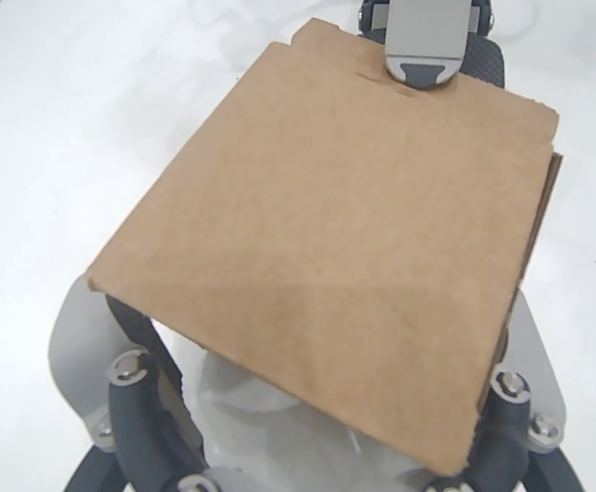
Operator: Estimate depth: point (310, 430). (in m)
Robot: 0.127
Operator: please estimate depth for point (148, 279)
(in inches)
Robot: 3.2
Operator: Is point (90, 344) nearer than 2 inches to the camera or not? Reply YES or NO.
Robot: NO
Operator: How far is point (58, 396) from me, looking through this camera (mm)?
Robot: 141
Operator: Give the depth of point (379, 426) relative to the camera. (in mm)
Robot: 66
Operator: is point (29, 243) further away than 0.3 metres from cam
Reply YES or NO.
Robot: NO
